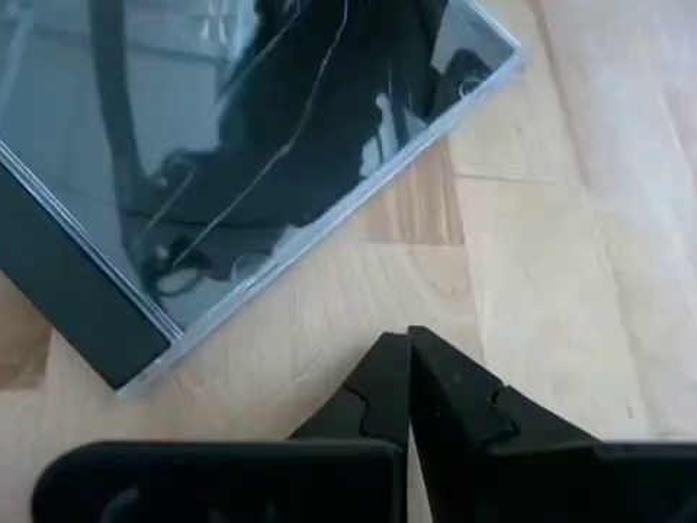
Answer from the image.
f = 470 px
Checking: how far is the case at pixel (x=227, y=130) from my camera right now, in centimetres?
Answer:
11 cm
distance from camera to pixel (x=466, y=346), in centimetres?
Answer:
11 cm
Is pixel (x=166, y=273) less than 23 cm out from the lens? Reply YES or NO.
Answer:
YES
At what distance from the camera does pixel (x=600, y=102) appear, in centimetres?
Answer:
15 cm
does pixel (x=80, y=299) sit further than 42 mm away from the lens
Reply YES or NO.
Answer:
YES
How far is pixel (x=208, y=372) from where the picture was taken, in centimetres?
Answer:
9 cm
